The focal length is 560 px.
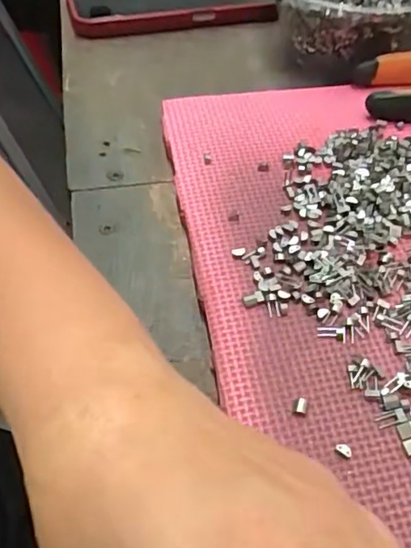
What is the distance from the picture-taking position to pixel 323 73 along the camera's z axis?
41.4 centimetres

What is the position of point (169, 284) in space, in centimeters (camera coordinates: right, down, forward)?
(-1.8, 0.6, 29.3)

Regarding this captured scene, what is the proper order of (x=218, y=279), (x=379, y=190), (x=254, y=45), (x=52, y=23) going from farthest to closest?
(x=52, y=23) > (x=254, y=45) > (x=379, y=190) > (x=218, y=279)

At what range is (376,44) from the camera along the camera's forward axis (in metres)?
0.393

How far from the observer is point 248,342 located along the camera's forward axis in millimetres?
248

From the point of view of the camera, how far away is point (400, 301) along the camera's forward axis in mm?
259

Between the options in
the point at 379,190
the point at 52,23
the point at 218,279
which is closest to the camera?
the point at 218,279

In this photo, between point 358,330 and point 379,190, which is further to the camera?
point 379,190

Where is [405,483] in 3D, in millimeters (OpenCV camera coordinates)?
(77, 81, 201)

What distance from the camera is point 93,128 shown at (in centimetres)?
38.4

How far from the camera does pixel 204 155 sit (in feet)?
1.108

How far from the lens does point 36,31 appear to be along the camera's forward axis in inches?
38.41

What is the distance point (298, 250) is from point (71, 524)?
187 mm

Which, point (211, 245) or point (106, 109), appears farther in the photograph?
point (106, 109)

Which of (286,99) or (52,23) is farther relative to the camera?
(52,23)

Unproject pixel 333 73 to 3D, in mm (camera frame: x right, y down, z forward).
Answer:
(93, -142, 407)

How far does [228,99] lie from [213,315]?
17.5cm

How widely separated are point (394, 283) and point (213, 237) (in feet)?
0.312

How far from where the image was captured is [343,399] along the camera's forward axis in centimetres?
22.6

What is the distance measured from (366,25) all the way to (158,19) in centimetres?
16.7

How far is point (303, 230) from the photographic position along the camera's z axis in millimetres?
289

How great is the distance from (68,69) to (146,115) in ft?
0.275

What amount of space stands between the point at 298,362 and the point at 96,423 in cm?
12.1
